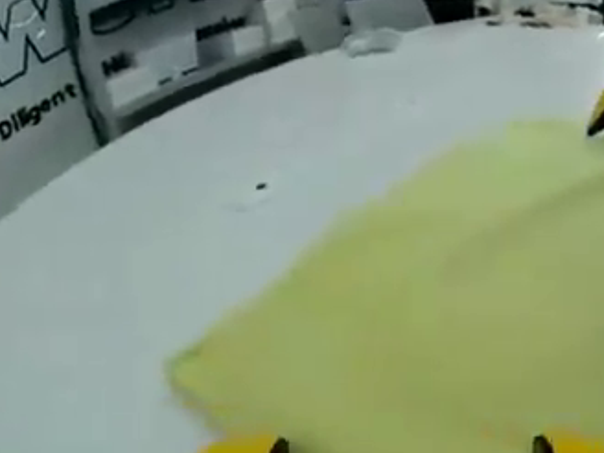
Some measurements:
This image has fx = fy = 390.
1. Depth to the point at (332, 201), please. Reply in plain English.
From the viewpoint of this photo, the point at (332, 201) is 0.280 m away.
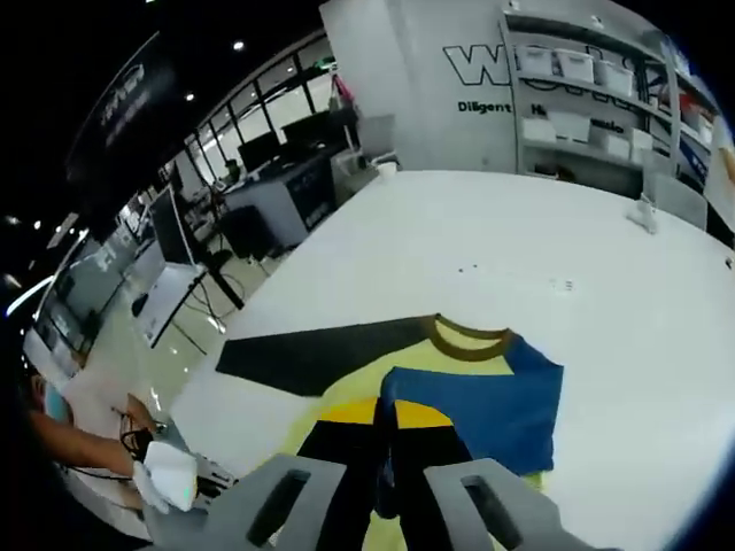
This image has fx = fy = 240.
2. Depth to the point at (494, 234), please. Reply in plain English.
From the viewpoint of this photo, the point at (494, 234) is 0.526 m away.
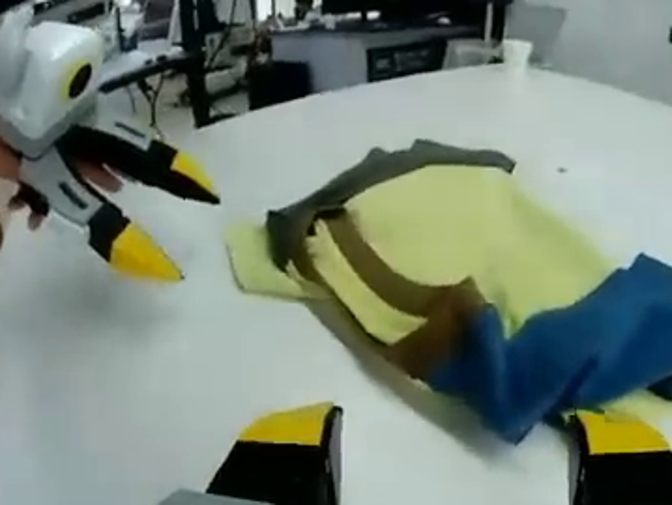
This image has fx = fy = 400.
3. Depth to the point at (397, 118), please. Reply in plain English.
From the viewpoint of this photo, the point at (397, 118) is 0.534 m away.
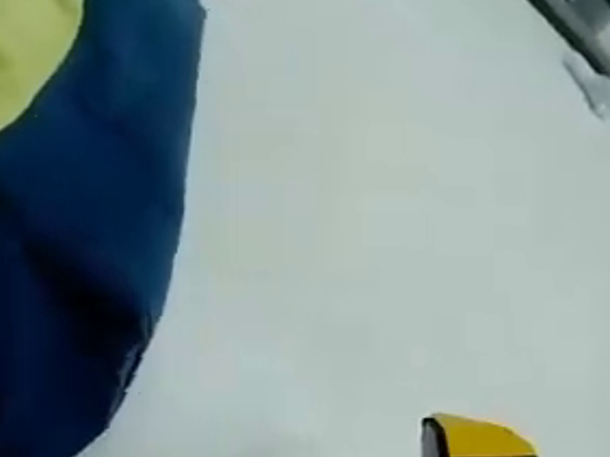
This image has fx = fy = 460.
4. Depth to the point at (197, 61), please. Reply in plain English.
From the viewpoint of this photo, the point at (197, 61) is 0.195 m away.
